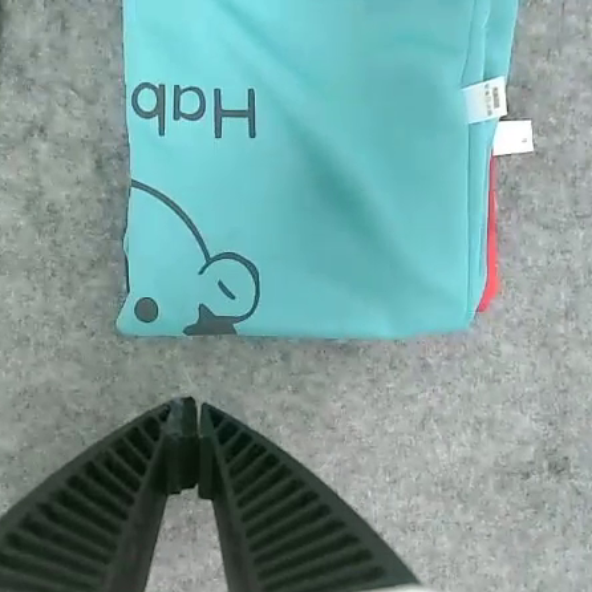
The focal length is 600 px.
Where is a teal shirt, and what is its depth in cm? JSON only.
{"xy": [317, 159], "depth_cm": 23.3}
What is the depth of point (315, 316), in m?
0.244
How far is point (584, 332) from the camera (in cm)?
30.4
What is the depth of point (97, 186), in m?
0.256
